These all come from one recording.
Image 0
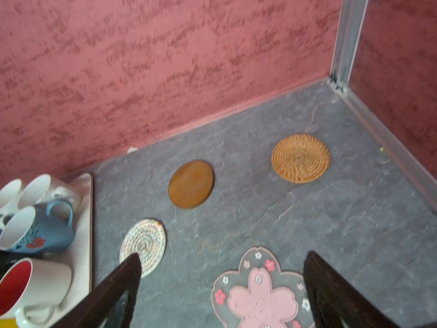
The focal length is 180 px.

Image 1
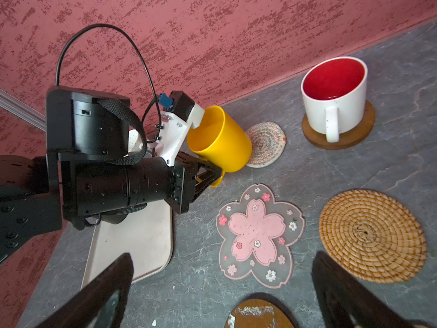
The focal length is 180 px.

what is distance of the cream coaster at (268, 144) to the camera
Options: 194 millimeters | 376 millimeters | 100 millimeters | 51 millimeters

376 millimeters

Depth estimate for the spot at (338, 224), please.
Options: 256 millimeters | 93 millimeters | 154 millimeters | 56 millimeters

256 millimeters

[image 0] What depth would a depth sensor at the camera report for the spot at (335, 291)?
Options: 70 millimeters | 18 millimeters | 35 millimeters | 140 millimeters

70 millimeters

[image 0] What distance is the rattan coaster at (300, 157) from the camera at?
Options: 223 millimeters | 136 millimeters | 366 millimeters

366 millimeters

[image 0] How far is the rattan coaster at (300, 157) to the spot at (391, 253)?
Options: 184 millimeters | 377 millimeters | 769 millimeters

184 millimeters

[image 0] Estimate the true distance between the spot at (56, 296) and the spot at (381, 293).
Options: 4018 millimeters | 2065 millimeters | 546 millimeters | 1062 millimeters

546 millimeters

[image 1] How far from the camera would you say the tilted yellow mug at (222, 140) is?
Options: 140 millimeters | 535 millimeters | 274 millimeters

274 millimeters

